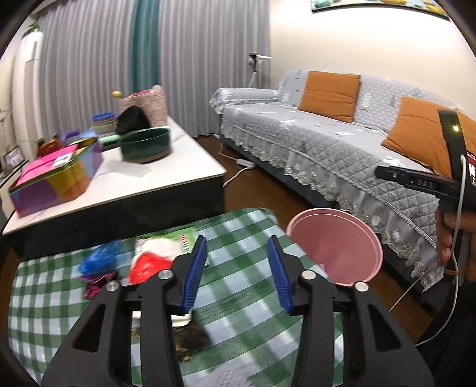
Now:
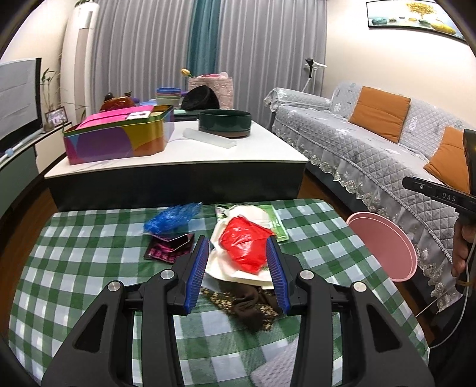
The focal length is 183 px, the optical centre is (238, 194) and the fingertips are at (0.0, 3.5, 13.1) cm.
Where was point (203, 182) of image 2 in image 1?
[128, 215]
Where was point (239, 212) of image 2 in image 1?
[148, 247]
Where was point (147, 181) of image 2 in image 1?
[76, 225]
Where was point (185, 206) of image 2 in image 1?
[106, 245]
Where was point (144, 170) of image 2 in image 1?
[71, 216]
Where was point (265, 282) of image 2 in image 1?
[173, 319]
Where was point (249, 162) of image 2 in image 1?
[157, 189]
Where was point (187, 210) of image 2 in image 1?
[108, 249]
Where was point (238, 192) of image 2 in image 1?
[162, 218]
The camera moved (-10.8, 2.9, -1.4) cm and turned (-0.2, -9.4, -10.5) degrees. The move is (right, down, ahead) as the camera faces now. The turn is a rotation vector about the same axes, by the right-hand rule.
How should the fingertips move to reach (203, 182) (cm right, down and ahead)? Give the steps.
In image 1: (128, 215)
Lens distortion: too large to triangulate
Estimated depth ≈ 33.4 cm
Right of the camera = (x - centre x) × depth / focal length = (203 - 238) × 33.4 / 183 = -6.4 cm
Down from the camera = (y - centre y) × depth / focal length = (182 - 194) × 33.4 / 183 = -2.2 cm
From the fingertips = (right, down, depth) - fingertips = (-6.4, -2.2, 33.4) - (0.0, 3.5, 13.1) = (-6.4, -5.7, 20.3) cm
If I closed now, would that point be between the fingertips? no
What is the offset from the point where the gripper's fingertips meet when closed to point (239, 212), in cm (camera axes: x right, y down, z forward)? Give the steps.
In image 1: (148, 247)
Lens distortion: too large to triangulate
Estimated depth ≈ 28.3 cm
Right of the camera = (x - centre x) × depth / focal length = (239 - 238) × 28.3 / 183 = 0.2 cm
Down from the camera = (y - centre y) × depth / focal length = (212 - 194) × 28.3 / 183 = 2.8 cm
From the fingertips = (right, down, depth) - fingertips = (0.2, 2.8, 28.3) - (0.0, 3.5, 13.1) = (0.2, -0.7, 15.2) cm
If I closed now, would that point be between the fingertips? no
